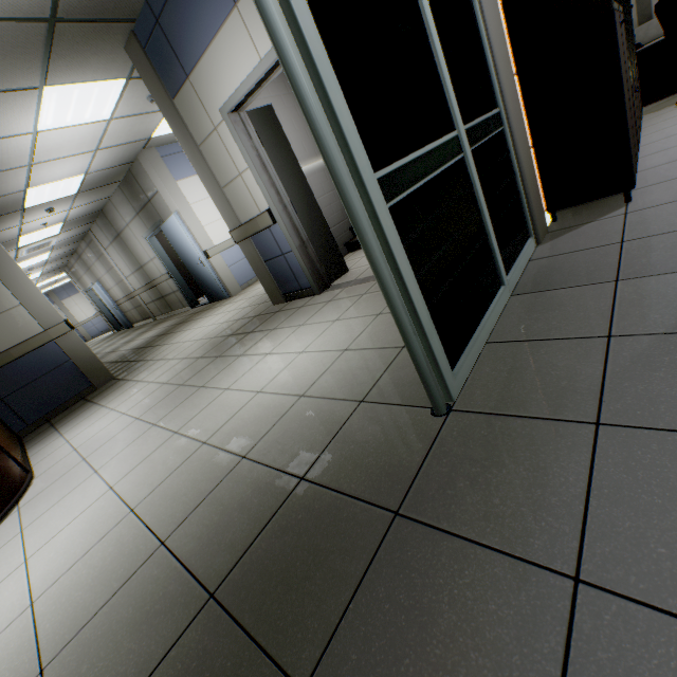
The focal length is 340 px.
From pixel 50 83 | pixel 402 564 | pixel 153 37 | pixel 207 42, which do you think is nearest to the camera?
pixel 402 564

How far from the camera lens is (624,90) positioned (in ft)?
7.30

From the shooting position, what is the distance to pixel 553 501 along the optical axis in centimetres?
94

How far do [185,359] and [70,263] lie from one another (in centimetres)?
1315

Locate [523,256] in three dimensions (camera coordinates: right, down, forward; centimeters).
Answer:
(124, -55, 227)

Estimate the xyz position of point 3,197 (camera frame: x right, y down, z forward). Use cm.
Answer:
(-558, -235, 564)

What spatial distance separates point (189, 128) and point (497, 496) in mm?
4633

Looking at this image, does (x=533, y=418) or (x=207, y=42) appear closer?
(x=533, y=418)

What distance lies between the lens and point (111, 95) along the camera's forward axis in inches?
175

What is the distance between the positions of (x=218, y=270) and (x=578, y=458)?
765cm

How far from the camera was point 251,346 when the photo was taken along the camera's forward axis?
11.9 ft

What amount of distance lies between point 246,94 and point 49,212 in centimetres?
653

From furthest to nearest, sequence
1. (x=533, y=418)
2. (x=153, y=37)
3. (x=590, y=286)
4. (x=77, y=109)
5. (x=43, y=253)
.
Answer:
(x=43, y=253) → (x=77, y=109) → (x=153, y=37) → (x=590, y=286) → (x=533, y=418)

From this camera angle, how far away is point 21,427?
191 inches

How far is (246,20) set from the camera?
2.82 m

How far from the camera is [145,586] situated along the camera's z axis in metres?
1.35

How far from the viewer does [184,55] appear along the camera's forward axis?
3.37 meters

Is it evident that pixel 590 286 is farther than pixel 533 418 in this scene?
Yes

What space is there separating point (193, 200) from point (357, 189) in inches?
291

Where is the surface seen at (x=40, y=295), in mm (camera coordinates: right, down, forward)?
(-4450, -640, 5059)

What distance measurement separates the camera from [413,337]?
1.28m

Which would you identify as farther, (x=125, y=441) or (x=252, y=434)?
(x=125, y=441)

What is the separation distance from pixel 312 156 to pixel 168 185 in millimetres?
3465
